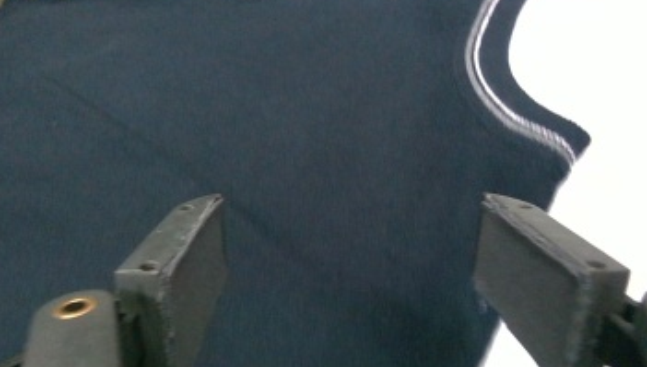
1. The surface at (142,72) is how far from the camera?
About 0.271 m.
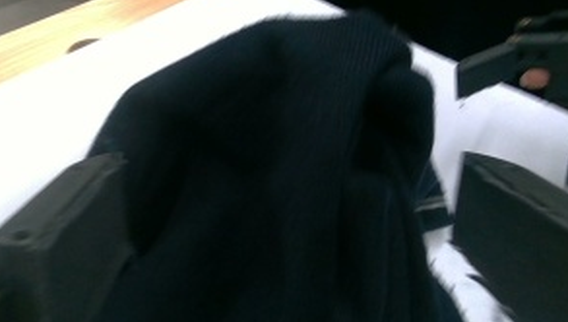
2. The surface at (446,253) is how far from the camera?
About 0.301 m.
